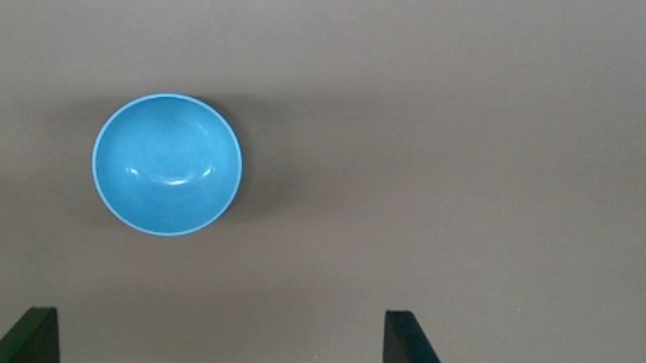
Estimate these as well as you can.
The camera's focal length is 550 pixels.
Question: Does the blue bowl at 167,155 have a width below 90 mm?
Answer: No

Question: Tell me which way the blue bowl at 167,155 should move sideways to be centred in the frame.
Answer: right

